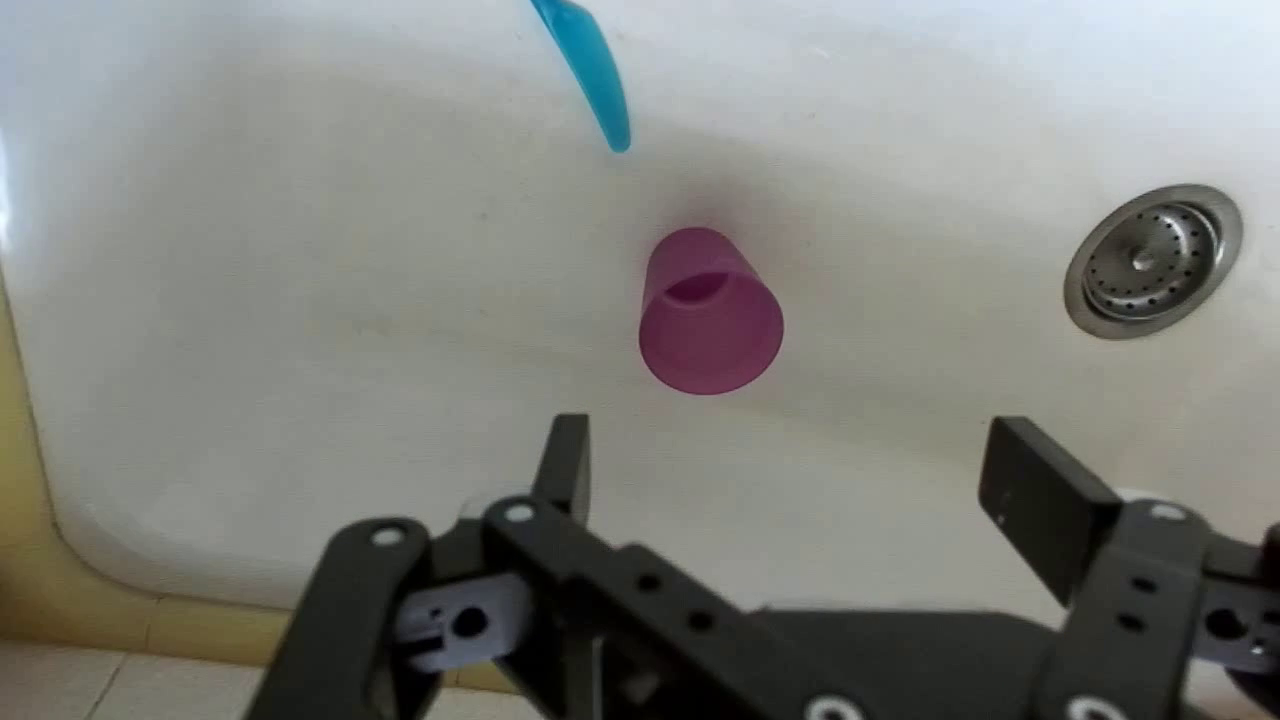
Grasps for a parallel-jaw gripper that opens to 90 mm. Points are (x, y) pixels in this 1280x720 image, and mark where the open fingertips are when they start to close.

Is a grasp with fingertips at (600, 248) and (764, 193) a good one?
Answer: No

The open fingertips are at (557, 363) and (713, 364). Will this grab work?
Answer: No

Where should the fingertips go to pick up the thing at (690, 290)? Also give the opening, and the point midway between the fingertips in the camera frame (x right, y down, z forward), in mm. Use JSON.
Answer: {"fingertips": [[625, 324], [782, 282]], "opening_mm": 90, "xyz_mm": [32, -33, 408]}

